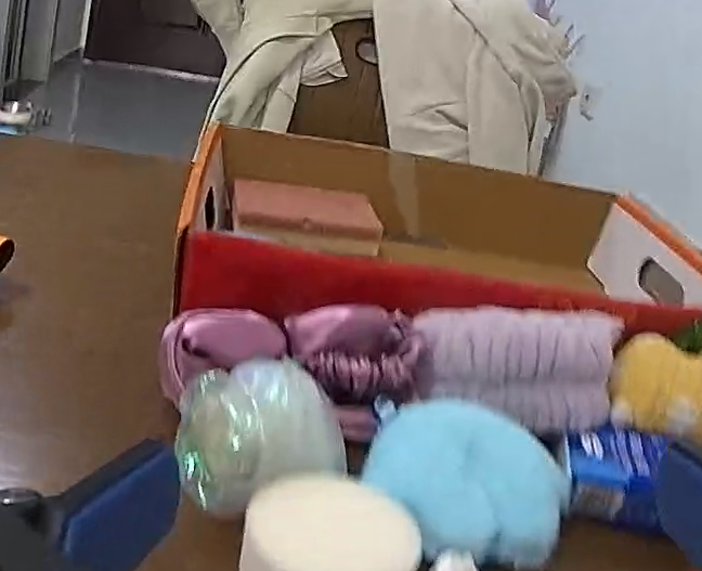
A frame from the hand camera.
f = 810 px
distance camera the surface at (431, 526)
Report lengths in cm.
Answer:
29.0
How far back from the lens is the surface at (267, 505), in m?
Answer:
0.270
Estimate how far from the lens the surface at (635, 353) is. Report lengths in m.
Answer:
0.395
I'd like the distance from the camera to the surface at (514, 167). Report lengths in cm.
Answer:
121.0
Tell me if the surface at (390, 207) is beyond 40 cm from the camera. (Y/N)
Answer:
Y
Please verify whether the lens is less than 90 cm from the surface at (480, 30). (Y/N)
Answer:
N
